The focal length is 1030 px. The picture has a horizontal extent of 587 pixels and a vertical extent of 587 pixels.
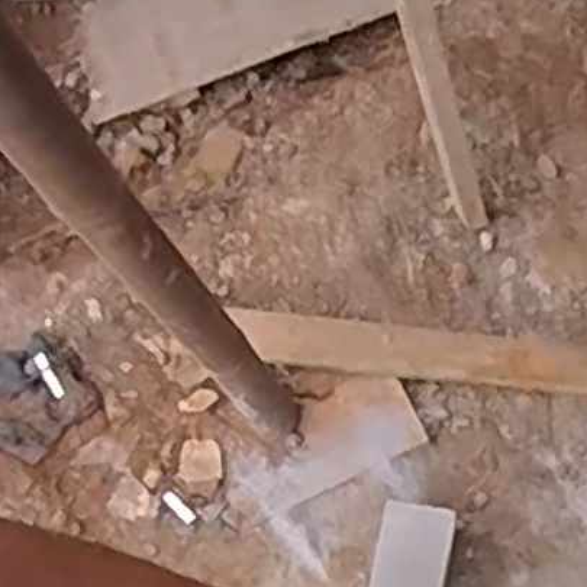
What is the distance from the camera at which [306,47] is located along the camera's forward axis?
6.762 feet

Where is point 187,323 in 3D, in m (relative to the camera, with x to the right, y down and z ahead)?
(-0.114, 0.033, 1.132)

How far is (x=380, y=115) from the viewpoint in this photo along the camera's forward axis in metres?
1.77

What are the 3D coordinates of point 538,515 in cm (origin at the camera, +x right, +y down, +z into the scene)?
(34.2, 31.1, 140.6)

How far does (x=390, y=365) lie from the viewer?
1505 mm

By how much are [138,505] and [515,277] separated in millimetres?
665

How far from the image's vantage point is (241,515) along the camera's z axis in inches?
57.48

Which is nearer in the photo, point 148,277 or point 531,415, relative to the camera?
point 148,277

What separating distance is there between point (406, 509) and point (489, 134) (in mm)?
733

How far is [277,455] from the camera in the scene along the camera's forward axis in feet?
4.88

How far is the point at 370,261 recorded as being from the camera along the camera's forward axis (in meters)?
1.60

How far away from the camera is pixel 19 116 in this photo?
78.0cm

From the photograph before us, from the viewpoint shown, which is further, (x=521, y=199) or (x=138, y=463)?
(x=521, y=199)

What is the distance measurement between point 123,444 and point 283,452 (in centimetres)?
23.6

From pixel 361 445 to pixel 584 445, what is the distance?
322 mm

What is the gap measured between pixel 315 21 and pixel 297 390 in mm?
863

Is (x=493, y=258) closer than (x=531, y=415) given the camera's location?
No

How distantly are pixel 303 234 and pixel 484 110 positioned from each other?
16.40 inches

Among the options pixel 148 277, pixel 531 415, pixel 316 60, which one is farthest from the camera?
pixel 316 60

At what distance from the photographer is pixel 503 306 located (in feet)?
5.13

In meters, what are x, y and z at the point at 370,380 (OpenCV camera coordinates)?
(0.113, 0.128, 1.500)

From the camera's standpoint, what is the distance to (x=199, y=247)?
1684 millimetres

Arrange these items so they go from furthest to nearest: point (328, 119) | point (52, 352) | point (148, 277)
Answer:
1. point (328, 119)
2. point (52, 352)
3. point (148, 277)
